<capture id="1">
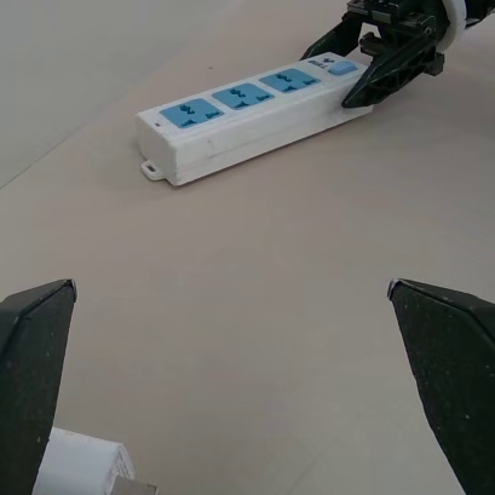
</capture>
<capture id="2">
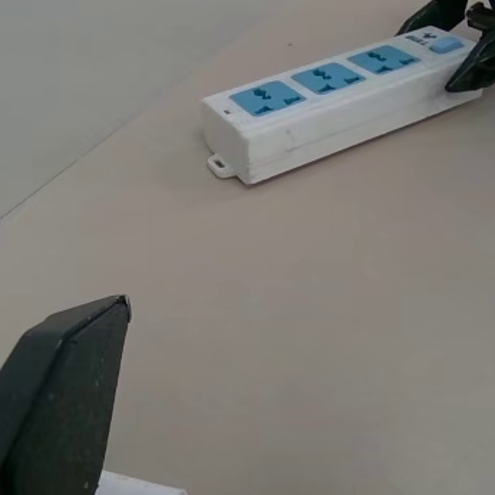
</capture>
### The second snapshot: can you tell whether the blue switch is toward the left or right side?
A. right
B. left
A.

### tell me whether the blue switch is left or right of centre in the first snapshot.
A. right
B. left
A.

